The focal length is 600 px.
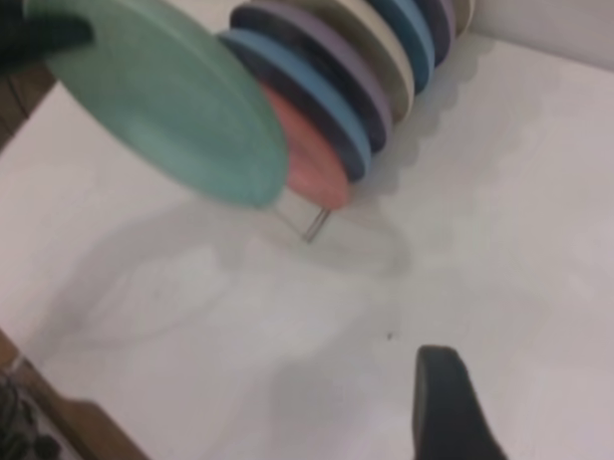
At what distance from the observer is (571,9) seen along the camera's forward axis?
0.57 m

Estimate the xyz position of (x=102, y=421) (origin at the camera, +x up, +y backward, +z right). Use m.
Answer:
(-0.212, -0.669, -0.226)

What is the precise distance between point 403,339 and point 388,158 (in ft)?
0.66

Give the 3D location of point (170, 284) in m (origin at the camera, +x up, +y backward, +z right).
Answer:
(-0.064, -0.710, -0.160)

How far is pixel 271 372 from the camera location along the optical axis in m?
0.61

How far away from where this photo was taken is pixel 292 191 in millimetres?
692

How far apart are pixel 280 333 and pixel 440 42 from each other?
0.33 metres

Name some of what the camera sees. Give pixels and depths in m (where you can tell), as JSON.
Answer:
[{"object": "green plate", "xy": [166, 105]}, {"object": "blue plate", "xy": [307, 105], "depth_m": 0.496}]

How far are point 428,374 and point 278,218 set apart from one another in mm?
581

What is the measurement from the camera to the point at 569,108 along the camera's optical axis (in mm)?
597

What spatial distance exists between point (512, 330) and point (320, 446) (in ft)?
0.67

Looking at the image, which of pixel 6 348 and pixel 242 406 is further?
pixel 6 348

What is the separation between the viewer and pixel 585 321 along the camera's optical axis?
0.51m

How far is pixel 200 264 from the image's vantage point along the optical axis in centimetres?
70.5

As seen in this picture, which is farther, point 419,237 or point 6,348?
point 6,348

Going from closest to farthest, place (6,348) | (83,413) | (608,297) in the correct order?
(608,297), (83,413), (6,348)

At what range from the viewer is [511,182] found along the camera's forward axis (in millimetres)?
590

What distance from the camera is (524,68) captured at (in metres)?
0.64
